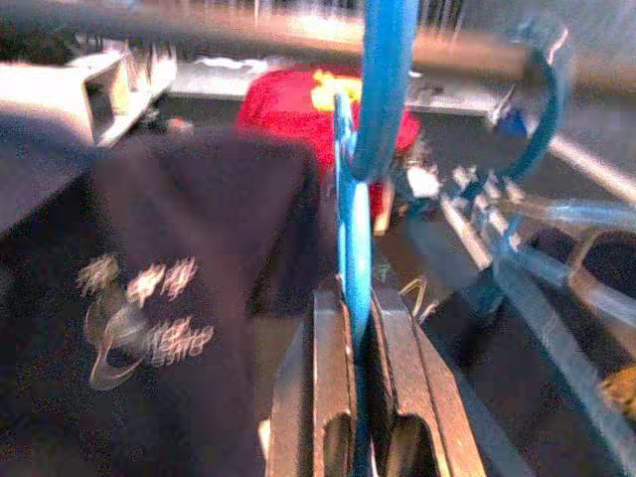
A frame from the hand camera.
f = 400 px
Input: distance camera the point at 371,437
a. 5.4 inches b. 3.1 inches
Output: b.
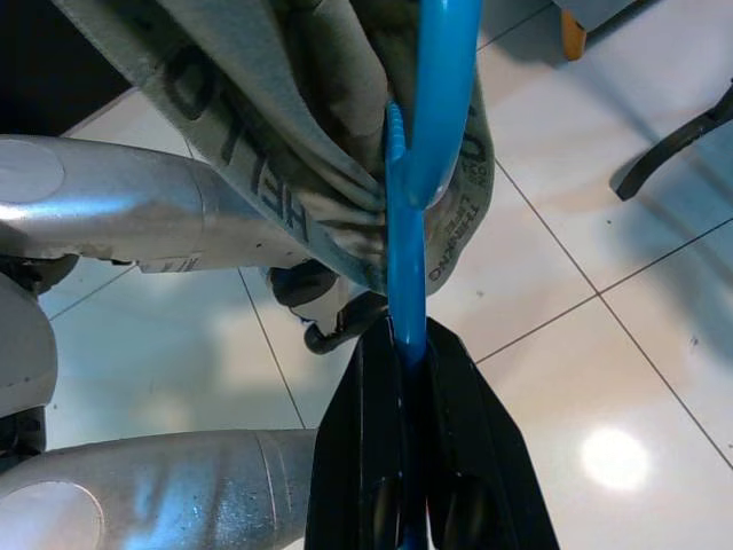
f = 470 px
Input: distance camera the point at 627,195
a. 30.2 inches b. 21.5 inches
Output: a.
